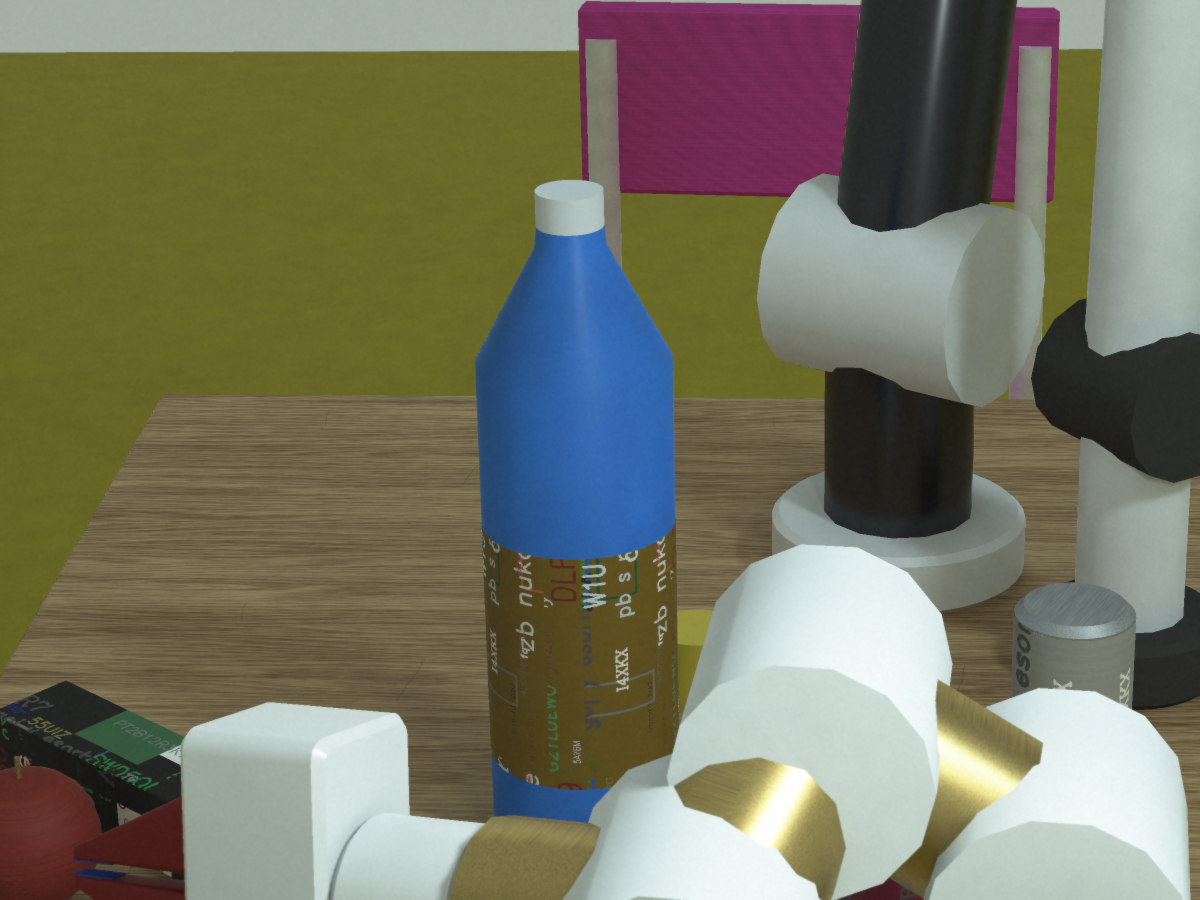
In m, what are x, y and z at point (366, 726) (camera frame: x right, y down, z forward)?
(-0.077, 0.092, 1.003)

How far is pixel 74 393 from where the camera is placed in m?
4.181

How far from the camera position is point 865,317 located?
1581mm

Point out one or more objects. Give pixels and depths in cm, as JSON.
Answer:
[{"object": "bottle", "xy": [576, 521], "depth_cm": 132.5}]

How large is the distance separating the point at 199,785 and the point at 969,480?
740mm

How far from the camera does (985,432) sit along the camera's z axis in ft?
6.128

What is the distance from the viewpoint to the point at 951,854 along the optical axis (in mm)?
957

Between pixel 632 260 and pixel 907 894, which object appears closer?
pixel 907 894

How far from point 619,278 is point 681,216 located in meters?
3.539

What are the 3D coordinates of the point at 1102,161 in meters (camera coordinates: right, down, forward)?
(0.241, -0.138, 1.451)

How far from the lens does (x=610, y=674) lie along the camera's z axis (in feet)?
4.449

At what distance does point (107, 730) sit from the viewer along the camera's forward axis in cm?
143.9

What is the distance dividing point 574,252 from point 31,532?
2538 millimetres

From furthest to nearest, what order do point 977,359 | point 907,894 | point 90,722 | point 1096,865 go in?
1. point 977,359
2. point 90,722
3. point 907,894
4. point 1096,865

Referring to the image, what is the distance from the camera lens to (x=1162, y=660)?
1.508 meters

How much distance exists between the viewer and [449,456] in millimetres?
1852

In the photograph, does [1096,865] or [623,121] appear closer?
[1096,865]

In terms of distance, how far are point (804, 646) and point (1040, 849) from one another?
0.318 feet
